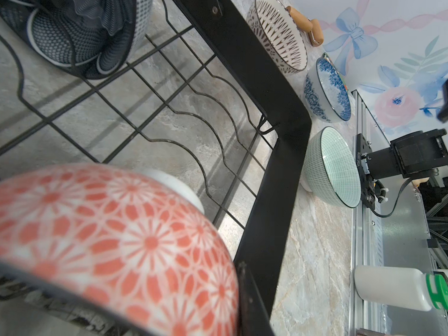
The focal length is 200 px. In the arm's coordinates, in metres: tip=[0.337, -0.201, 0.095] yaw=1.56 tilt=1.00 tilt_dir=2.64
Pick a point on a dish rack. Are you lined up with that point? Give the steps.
Dish rack: pixel (281, 128)
Going straight down, the gripper lands at: (170, 262)
Gap right in the picture ~ 0.126 m
Gap up in the picture ~ 0.145 m
Picture right, in the arm's axes = (cos(yaw), sin(yaw)) = (cos(1.56), sin(1.56)) = (0.011, 1.000)
Picture up, in the arm's axes = (-sin(yaw), cos(yaw)) = (-1.000, 0.011)
Move = gap right * picture right + gap up * picture up = 0.126 * (0.011, 1.000) + 0.145 * (-1.000, 0.011) = (-0.144, 0.128) m
Goal = tip + move = (0.337, -0.201) + (-0.144, 0.128) = (0.193, -0.073) m
Distance to move = sqrt((-0.144)**2 + 0.128**2) = 0.193 m
Lined up (within 0.02 m)? 0.193 >= 0.02, so no
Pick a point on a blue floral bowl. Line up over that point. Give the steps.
Blue floral bowl: pixel (316, 92)
Going straight down, the gripper lands at: (170, 262)
Gap right in the picture ~ 0.214 m
Gap up in the picture ~ 0.234 m
Picture right, in the arm's axes = (cos(yaw), sin(yaw)) = (cos(1.56), sin(1.56)) = (0.011, 1.000)
Picture up, in the arm's axes = (-sin(yaw), cos(yaw)) = (-1.000, 0.011)
Move = gap right * picture right + gap up * picture up = 0.214 * (0.011, 1.000) + 0.234 * (-1.000, 0.011) = (-0.232, 0.217) m
Goal = tip + move = (0.337, -0.201) + (-0.232, 0.217) = (0.105, 0.016) m
Distance to move = sqrt((-0.232)**2 + 0.217**2) = 0.318 m
Lined up before moving (within 0.02 m)? 0.318 >= 0.02, so no
